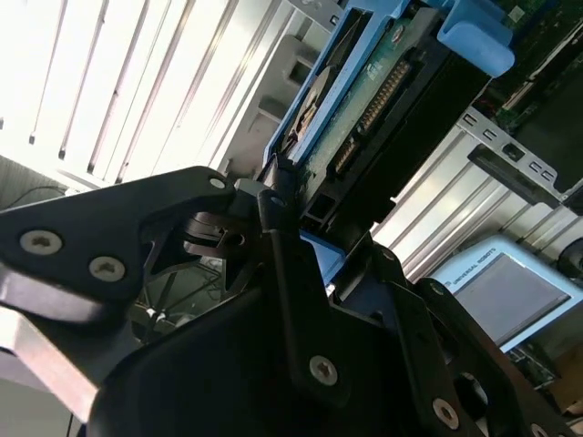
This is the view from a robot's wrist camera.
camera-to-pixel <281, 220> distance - 4.3 inches.
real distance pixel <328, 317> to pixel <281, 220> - 1.5 inches.
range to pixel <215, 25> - 16.0 inches.
